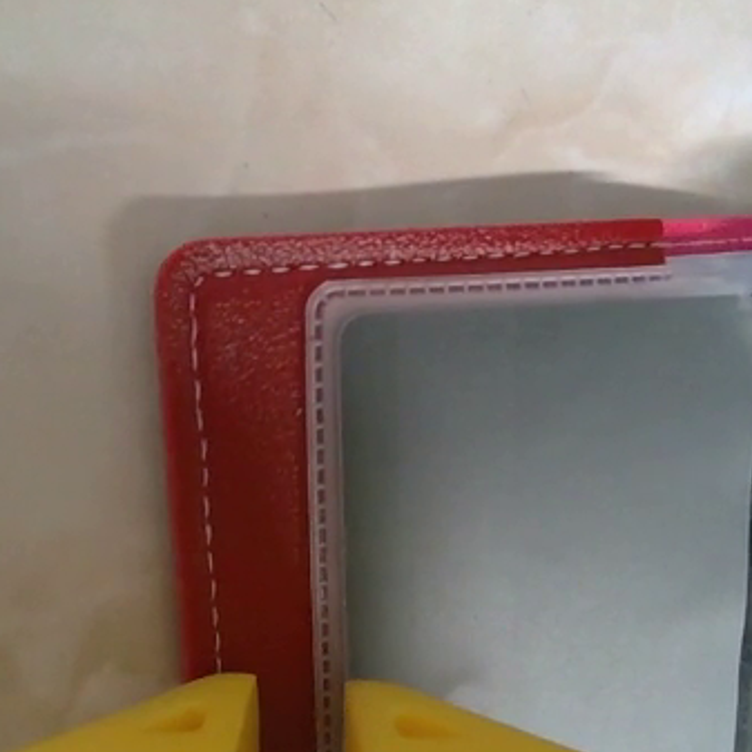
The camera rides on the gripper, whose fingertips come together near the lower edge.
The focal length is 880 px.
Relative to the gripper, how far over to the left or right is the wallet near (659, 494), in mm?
Right 44 mm.
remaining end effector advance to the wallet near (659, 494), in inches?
About 0.9 in.
